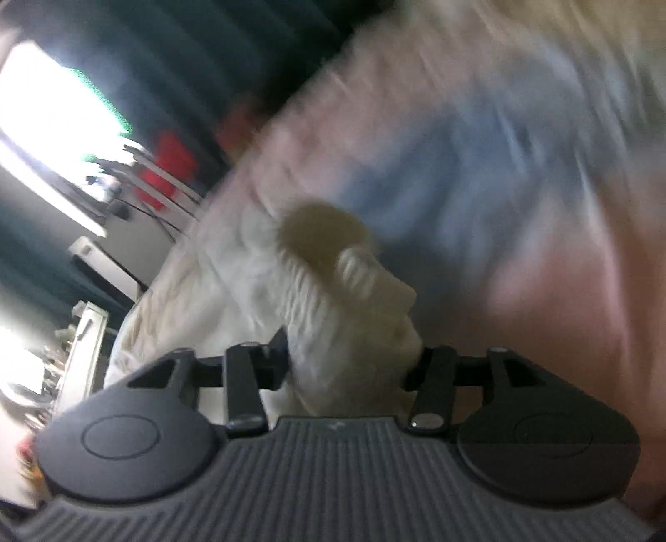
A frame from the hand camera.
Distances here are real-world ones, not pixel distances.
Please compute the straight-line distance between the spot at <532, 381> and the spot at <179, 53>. It's about 163.0 cm.
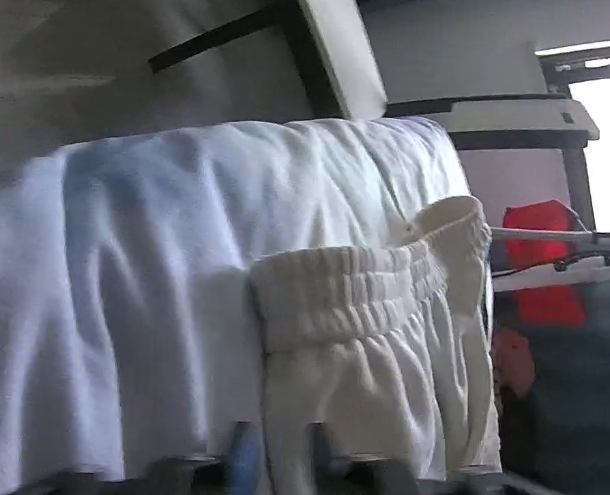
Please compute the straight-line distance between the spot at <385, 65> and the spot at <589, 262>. It's about 108.8 cm.
